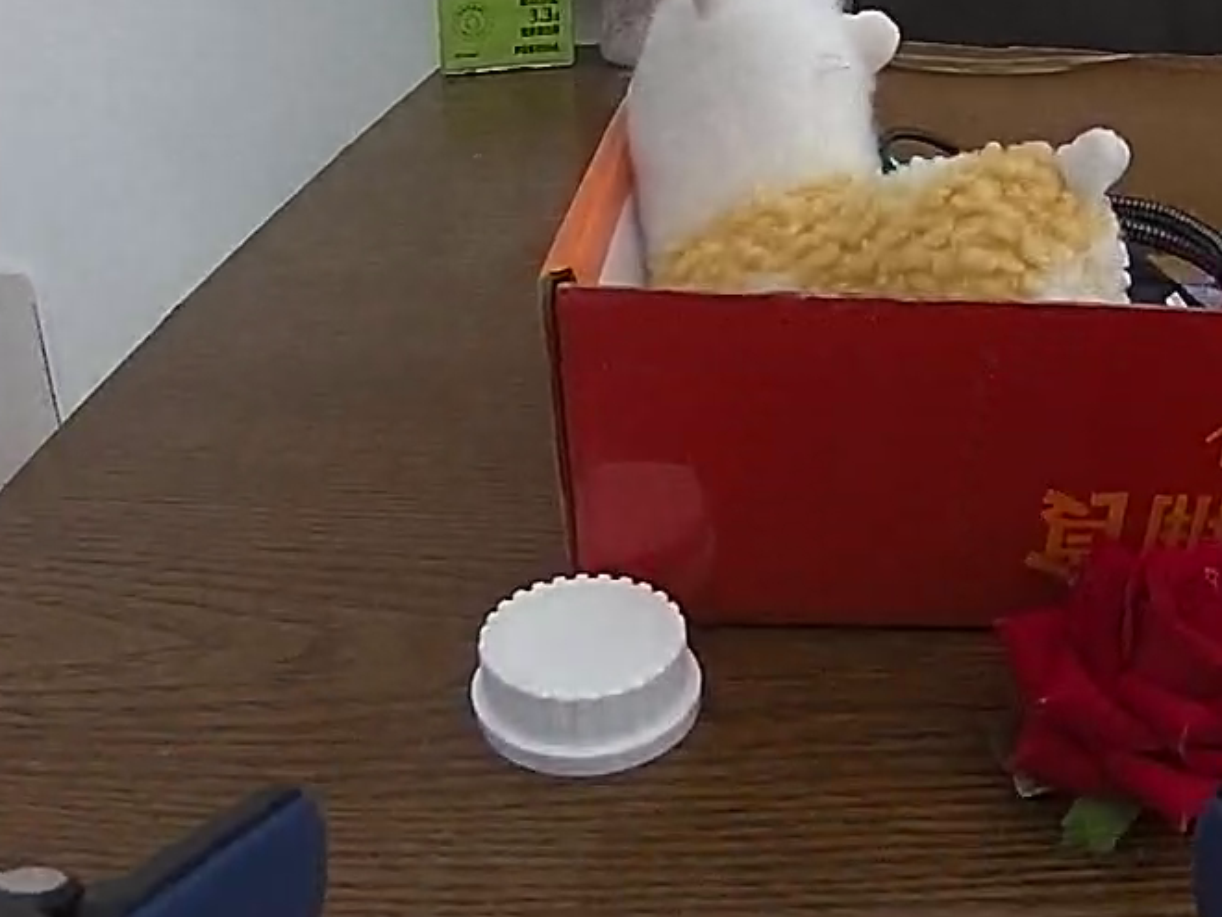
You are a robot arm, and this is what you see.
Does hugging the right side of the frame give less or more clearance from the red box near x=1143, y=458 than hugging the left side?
less
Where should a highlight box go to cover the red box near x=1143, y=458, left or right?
right
